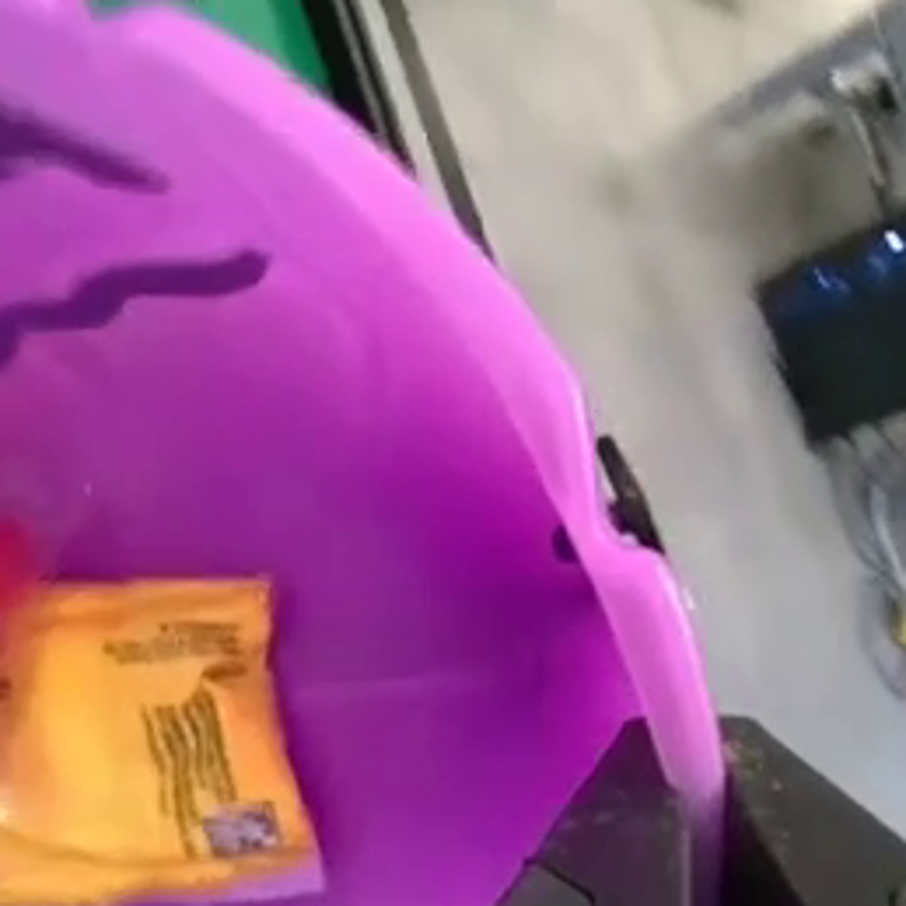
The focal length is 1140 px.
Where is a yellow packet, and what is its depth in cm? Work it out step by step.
Location: (141, 806)
Edge pixels: (84, 586), (119, 905)
Size in pixels = sqrt((119 - 84)**2 + (905 - 586)**2) = 321 px
True size ~ 4.4 cm
Distance from the camera = focal length * true size / size in pixels = 1140 * 4.4 / 321 = 15.6 cm
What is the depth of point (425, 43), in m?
2.163
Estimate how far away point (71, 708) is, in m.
0.153
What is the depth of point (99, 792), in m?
0.152
